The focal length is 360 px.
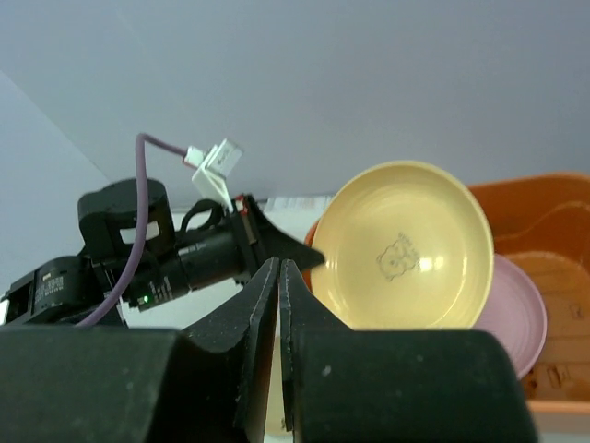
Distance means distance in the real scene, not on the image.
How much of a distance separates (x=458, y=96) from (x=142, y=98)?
0.616m

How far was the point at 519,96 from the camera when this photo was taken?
528 millimetres

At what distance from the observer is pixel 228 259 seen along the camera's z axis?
1.176 feet

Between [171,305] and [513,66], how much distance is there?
0.742 meters

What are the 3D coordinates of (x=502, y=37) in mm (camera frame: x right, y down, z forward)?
(276, -252, 475)

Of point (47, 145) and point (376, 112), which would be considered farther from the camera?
point (47, 145)

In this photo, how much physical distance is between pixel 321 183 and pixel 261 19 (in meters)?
0.353

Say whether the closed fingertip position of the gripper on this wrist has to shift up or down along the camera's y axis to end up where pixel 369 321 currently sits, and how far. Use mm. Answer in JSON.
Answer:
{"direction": "down", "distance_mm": 86}

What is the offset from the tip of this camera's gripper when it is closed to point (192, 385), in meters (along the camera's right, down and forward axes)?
(-0.005, 0.000, -0.111)

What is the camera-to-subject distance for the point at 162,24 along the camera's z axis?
24.11 inches

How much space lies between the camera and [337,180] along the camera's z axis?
0.783 metres

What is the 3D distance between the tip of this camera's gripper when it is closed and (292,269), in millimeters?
24

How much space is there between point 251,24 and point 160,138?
38.8 cm

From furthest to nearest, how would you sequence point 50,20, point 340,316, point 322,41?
1. point 50,20
2. point 322,41
3. point 340,316

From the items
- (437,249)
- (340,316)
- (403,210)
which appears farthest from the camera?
(340,316)

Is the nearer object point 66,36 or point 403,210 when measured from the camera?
point 403,210

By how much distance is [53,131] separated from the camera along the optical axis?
2.928 ft

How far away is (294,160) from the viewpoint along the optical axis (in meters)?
0.773

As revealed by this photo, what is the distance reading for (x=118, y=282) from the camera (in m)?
0.300

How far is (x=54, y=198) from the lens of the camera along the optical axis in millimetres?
897

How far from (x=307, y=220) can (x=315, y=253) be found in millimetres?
378

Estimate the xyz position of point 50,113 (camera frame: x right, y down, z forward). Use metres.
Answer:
(-0.603, -0.278, 0.878)

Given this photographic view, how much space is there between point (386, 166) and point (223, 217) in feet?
0.577

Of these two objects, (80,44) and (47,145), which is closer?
(80,44)

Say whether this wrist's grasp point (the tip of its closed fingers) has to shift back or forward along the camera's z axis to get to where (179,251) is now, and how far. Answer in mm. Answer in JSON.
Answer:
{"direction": "forward", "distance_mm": 191}

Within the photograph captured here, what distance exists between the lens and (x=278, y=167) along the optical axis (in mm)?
806

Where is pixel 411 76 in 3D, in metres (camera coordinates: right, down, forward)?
(0.180, -0.233, 0.554)
